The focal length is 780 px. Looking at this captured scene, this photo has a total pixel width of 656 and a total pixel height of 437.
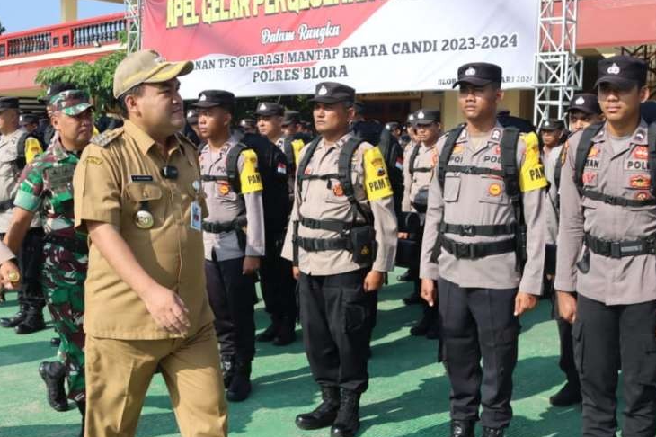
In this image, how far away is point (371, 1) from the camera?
1148 cm

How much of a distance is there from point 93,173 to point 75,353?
5.69 feet

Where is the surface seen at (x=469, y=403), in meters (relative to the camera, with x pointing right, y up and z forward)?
(0.72, -0.94, 4.02)

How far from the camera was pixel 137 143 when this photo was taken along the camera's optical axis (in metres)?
2.99

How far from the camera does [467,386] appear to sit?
13.1 ft

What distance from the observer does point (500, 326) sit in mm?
3853

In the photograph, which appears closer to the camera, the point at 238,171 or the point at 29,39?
the point at 238,171

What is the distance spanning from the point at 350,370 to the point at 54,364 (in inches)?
68.6

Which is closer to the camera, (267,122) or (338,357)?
(338,357)

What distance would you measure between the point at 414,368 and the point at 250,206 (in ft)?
5.81

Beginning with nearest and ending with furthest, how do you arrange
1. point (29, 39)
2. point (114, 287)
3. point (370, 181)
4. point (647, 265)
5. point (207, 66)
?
point (114, 287)
point (647, 265)
point (370, 181)
point (207, 66)
point (29, 39)

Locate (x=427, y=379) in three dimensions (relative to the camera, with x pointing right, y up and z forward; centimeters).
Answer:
(69, -112, 545)

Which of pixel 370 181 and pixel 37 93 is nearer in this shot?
pixel 370 181

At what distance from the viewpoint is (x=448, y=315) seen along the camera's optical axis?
401cm

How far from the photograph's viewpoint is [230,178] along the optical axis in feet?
16.9

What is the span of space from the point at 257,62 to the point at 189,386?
1044 cm

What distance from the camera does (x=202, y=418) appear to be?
9.81 ft

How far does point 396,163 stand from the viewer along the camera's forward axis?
25.2ft

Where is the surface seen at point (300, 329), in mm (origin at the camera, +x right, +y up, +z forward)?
(-253, -1016, 7103)

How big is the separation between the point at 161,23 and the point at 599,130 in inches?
476

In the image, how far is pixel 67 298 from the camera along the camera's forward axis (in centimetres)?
421

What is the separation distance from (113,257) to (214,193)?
2.48 m

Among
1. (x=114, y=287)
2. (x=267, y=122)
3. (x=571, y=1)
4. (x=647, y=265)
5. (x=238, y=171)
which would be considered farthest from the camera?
(x=571, y=1)
